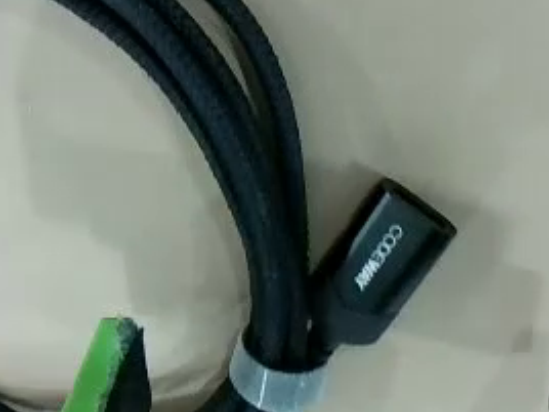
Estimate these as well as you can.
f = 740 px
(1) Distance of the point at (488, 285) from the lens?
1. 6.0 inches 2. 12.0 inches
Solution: 1
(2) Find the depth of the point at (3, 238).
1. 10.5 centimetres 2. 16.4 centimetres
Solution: 2
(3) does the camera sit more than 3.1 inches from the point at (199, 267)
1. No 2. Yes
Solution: 2
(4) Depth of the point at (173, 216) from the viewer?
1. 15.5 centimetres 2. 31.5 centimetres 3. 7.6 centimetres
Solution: 1
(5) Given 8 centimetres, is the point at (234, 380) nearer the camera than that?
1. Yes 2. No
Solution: 2
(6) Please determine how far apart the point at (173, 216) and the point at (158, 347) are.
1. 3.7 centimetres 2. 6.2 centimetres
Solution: 1
